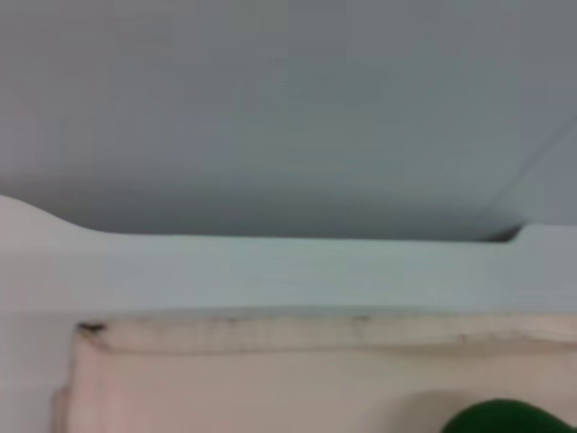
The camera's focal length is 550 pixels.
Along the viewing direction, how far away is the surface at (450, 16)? about 29.7 centimeters
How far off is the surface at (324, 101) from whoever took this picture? about 34.3 centimeters
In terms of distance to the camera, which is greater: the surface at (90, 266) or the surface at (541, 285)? the surface at (541, 285)
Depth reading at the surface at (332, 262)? about 43.7 centimeters
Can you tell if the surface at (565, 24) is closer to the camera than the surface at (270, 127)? yep
